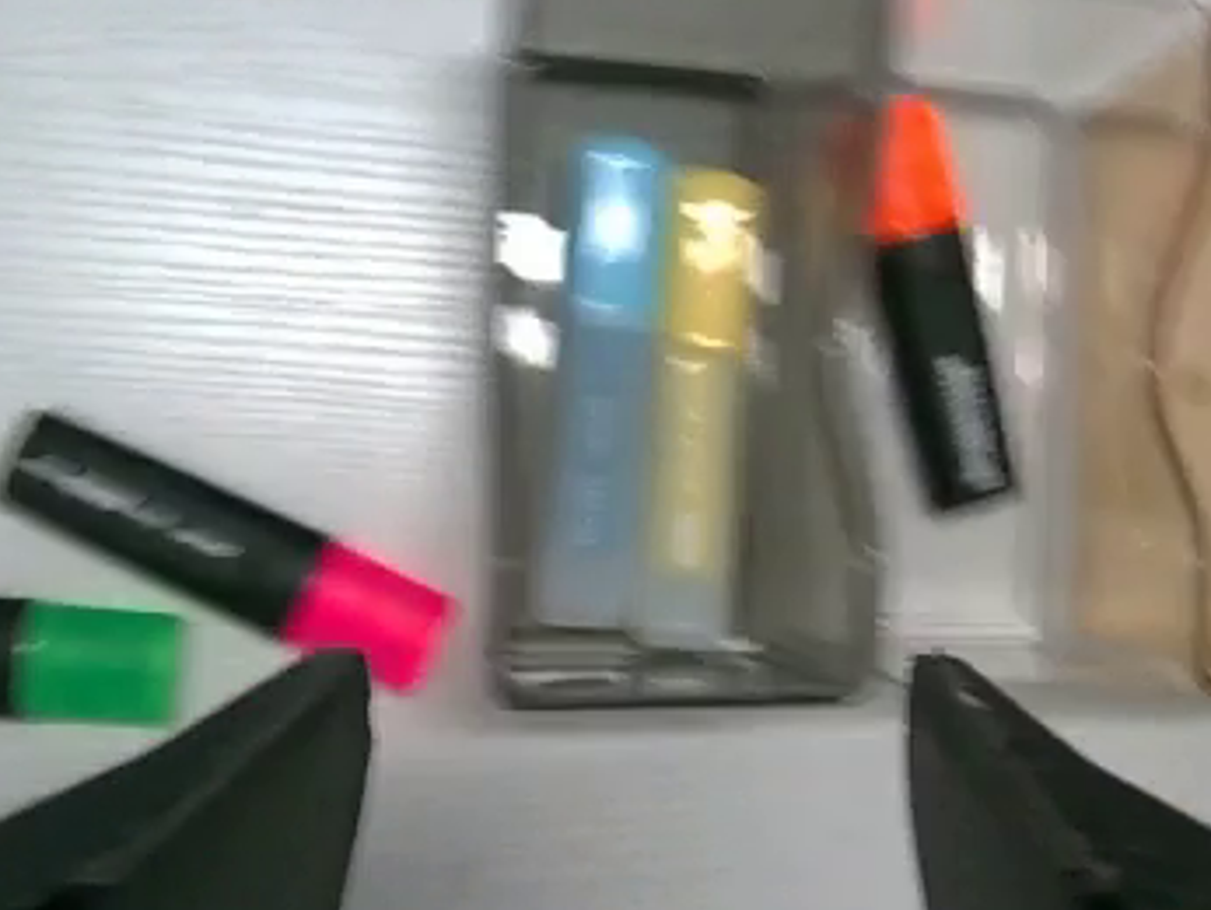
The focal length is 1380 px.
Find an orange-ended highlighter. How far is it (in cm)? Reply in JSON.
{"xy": [936, 337], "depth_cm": 34.9}
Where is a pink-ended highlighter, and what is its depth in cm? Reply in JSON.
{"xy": [141, 512], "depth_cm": 30.8}
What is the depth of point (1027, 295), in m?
0.37
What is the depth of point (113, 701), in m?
0.31
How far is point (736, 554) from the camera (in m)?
0.35
